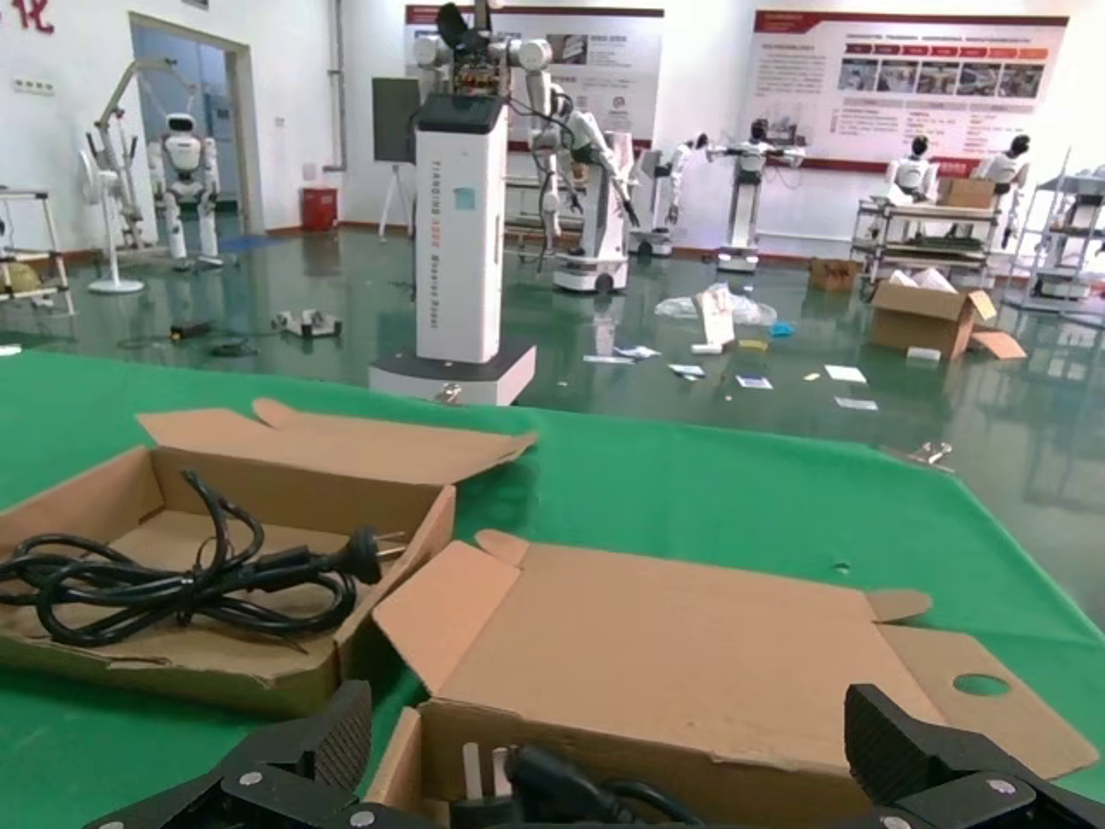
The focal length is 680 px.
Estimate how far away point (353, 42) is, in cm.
703.6
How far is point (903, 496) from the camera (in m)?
0.624
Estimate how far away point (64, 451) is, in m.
0.621
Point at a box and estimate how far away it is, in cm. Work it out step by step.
Pixel: (696, 681)
Endpoints: (414, 668), (1040, 700)
Size in the image = √((1040 − 414)² + (700 − 668)²) = 627 px
Physical size ≈ 30.3 cm
Depth = focal length × physical size / size in the image = 680 × 30.3 / 627 = 32.9 cm
